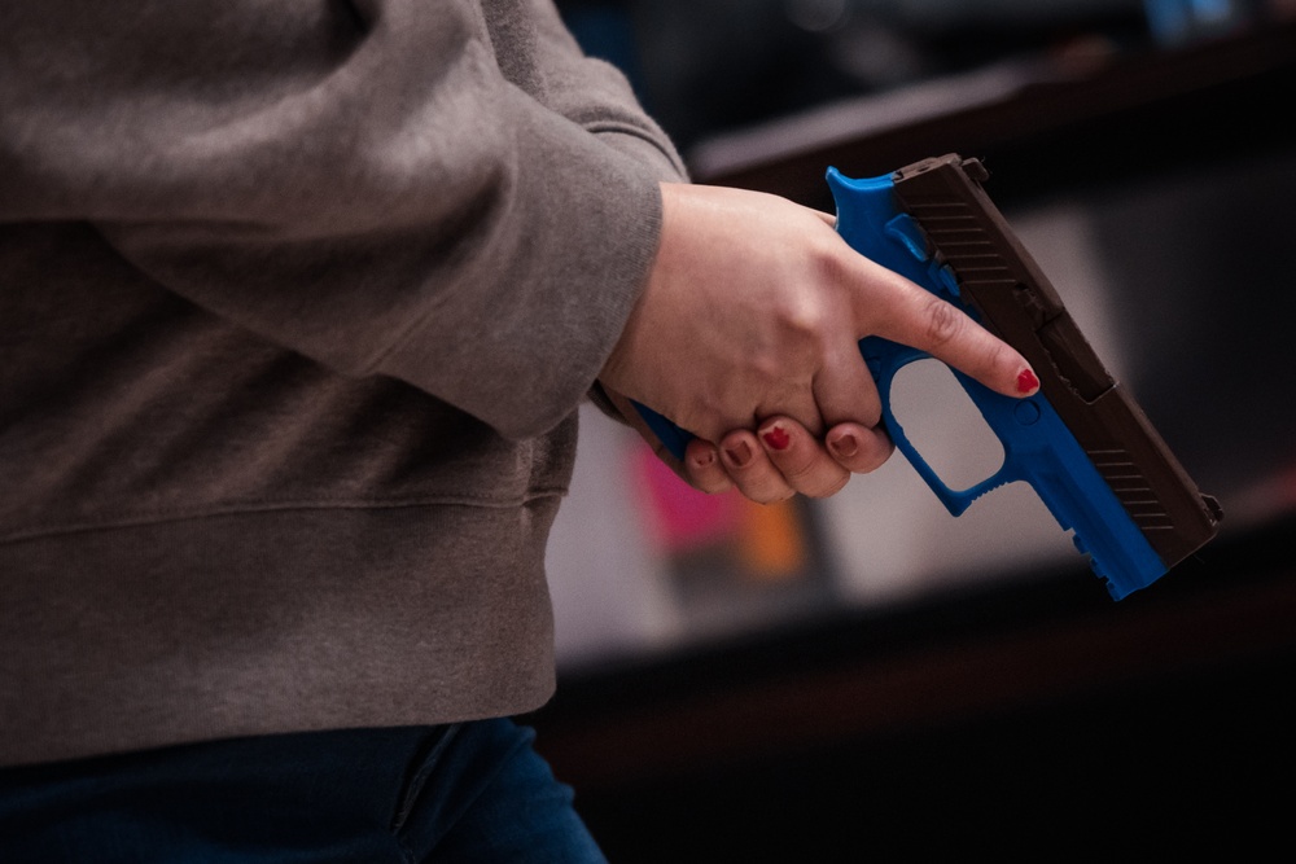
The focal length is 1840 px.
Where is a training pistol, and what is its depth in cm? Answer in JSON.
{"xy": [1034, 429], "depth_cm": 66.1}
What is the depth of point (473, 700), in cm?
58.8
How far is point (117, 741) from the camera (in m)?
0.53
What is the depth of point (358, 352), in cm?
53.5
